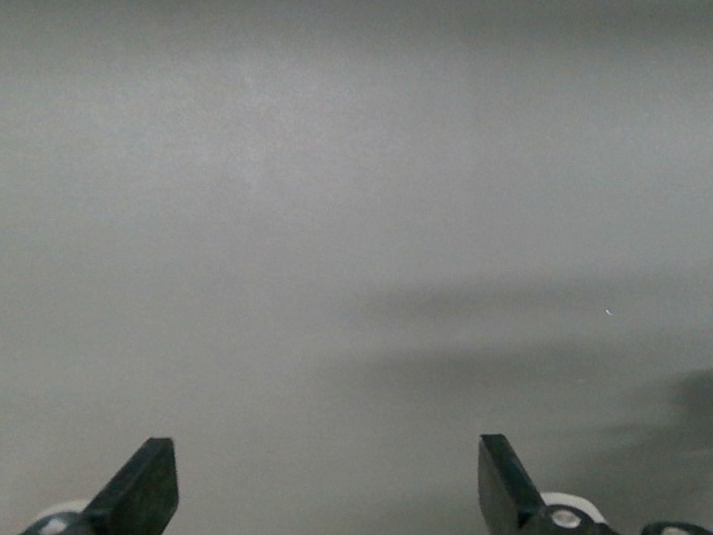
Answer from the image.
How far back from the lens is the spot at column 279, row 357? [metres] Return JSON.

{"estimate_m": 0.537}

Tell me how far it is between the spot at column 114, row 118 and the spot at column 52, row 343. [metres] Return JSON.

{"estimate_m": 0.239}

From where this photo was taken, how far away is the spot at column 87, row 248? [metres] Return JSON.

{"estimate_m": 0.521}

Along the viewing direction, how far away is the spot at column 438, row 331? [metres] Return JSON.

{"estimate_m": 0.532}

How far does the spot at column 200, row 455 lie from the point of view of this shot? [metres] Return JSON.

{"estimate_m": 0.554}

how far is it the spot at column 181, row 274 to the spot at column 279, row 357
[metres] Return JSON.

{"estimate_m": 0.130}

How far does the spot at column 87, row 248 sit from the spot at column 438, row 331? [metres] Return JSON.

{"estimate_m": 0.364}

